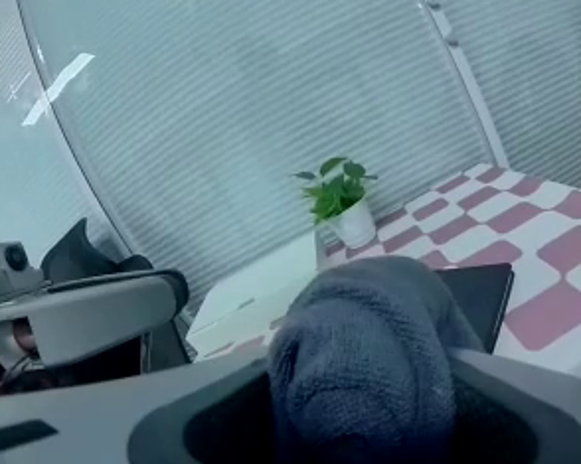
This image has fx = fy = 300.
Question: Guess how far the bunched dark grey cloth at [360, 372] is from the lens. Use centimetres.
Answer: 7.0 centimetres

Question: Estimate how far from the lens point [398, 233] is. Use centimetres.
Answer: 60.5 centimetres

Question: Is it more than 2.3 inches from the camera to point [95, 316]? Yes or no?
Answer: yes

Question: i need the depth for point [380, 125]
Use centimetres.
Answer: 71.3 centimetres

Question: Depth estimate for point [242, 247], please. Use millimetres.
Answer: 886 millimetres

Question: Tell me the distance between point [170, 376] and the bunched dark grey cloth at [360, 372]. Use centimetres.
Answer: 5.3 centimetres

